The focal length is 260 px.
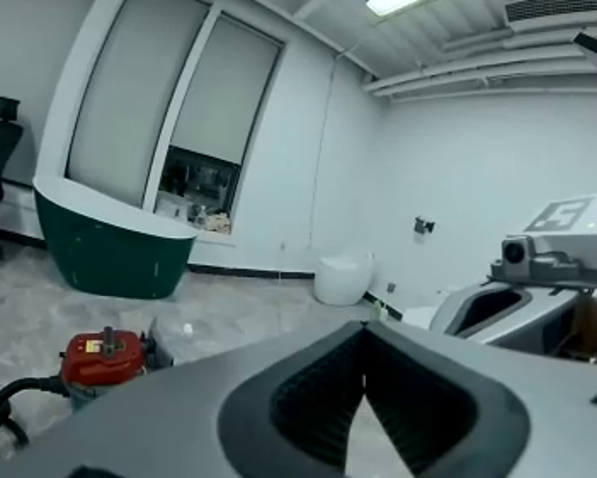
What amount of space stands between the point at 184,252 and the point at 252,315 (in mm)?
724

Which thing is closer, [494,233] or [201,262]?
[494,233]

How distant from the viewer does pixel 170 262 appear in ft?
6.265

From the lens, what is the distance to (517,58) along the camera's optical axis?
3.867 ft

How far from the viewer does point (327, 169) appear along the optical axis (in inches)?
115.09

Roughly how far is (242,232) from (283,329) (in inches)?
44.67

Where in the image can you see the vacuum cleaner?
[104, 361]

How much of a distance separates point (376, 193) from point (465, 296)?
2.941 meters

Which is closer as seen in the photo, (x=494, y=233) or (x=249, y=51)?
(x=494, y=233)

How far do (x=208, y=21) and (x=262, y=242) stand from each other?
232.0cm

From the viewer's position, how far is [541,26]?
863 mm

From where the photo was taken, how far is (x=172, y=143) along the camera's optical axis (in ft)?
7.718

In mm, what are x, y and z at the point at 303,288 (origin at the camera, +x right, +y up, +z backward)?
(50, -558, -2941)

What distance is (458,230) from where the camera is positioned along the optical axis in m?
2.036

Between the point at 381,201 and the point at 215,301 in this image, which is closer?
the point at 215,301

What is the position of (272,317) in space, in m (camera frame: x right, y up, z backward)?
(-0.222, -0.655, -2.188)

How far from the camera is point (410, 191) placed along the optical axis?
252.8 centimetres

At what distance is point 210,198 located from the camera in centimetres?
269.7
